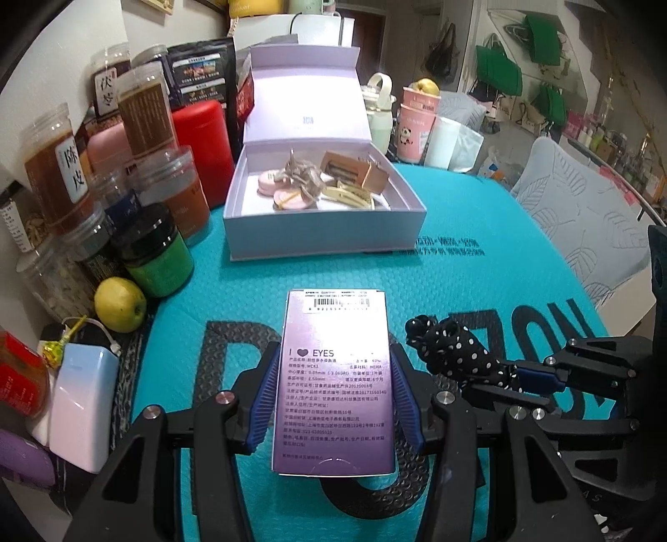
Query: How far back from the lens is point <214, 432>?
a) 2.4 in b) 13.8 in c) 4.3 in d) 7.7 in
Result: a
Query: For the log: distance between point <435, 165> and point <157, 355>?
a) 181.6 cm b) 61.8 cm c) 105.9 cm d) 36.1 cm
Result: b
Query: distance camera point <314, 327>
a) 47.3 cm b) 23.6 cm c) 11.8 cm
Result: c
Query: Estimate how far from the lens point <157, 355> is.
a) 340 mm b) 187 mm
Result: b
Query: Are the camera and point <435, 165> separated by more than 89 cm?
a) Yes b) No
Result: b
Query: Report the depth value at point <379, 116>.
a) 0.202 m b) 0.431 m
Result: b
